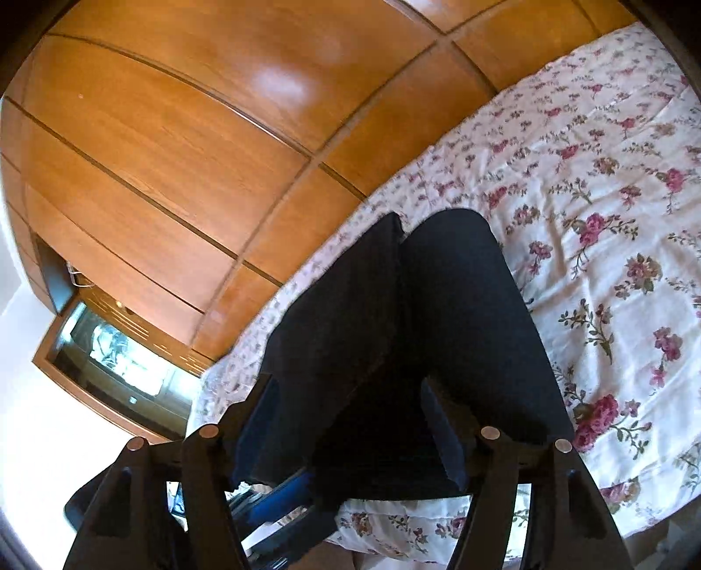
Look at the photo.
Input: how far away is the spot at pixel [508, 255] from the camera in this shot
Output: Approximately 18.4 cm.
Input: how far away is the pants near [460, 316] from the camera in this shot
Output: Approximately 14.0 cm.
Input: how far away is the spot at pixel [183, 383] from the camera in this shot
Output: Approximately 334.6 cm.
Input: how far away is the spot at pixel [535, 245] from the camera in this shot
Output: Approximately 16.2 cm.
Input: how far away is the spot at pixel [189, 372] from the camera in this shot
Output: Approximately 230.7 cm.
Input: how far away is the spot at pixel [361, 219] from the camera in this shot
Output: Approximately 50.3 cm.
